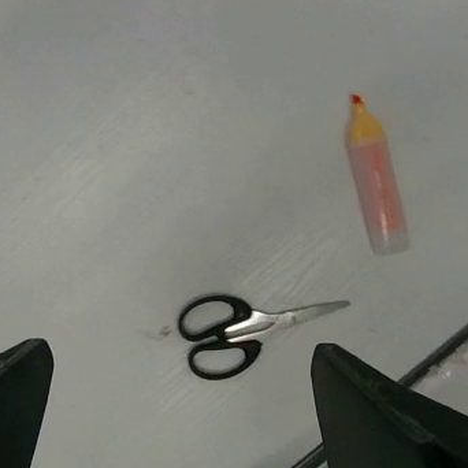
### Is the width of the marker at (375, 179) under 13 millimeters?
No

### In relation to the scissors at (234, 333), is the marker at (375, 179) right or left in the image?
Right

### In the image, is the marker at (375, 179) down or up with respect to the scissors at (234, 333)?
Up

